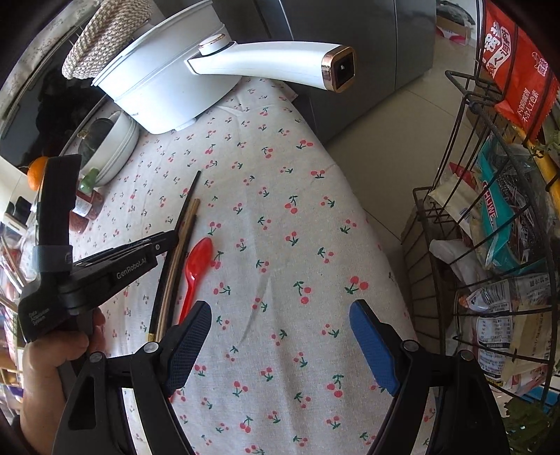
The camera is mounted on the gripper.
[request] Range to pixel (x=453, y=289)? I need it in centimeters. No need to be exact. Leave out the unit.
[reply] 20
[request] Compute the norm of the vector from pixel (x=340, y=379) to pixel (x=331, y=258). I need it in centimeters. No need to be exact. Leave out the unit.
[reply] 9
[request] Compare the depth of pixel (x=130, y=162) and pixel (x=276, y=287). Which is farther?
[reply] pixel (x=130, y=162)
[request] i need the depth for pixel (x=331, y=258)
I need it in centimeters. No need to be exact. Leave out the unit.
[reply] 16
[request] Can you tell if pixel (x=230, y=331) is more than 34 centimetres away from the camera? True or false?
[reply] false
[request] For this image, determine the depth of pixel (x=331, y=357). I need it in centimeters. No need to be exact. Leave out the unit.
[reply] 14
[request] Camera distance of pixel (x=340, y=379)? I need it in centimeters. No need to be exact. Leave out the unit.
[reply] 13
